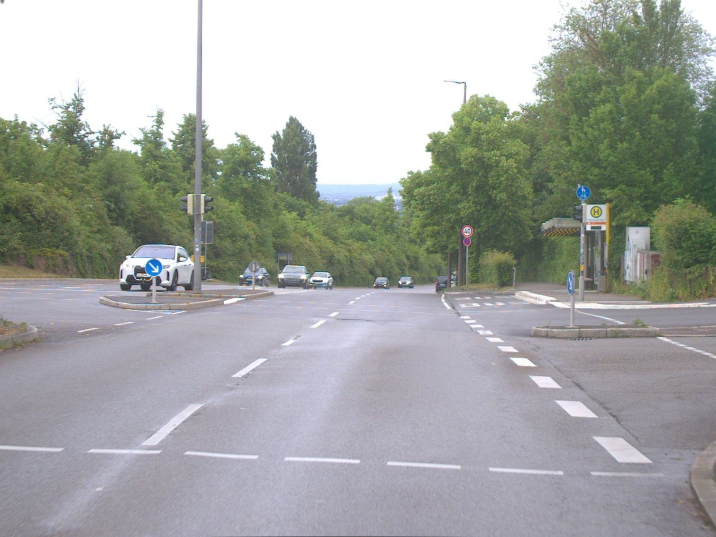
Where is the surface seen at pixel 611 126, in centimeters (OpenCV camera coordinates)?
(901, -502, 5475)

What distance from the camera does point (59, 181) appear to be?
258ft

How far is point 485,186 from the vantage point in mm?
79890

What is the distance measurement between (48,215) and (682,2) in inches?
1300

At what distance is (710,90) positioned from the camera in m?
54.6

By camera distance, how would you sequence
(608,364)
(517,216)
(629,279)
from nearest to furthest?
(608,364) < (629,279) < (517,216)

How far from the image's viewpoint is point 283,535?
8344mm

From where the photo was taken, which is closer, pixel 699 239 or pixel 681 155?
pixel 699 239

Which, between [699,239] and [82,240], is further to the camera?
[82,240]

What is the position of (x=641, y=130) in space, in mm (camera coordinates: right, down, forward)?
(10023, -4836, 54453)

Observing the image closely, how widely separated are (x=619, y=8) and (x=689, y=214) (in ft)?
53.7

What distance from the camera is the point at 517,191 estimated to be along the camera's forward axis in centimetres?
7840

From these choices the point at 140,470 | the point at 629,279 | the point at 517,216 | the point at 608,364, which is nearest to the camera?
the point at 140,470

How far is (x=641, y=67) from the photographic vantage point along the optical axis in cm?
5606

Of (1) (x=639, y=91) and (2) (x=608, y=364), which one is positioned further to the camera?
(1) (x=639, y=91)

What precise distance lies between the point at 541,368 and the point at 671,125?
34591 millimetres

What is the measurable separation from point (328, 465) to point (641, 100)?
44942 millimetres

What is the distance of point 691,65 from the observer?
190 feet

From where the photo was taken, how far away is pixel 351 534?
842 cm

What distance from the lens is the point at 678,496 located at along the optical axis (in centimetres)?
1032

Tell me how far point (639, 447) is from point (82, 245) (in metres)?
65.7

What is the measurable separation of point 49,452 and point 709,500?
4.89 metres

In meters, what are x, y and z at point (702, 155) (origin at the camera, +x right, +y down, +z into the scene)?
(12.10, -3.96, 54.10)
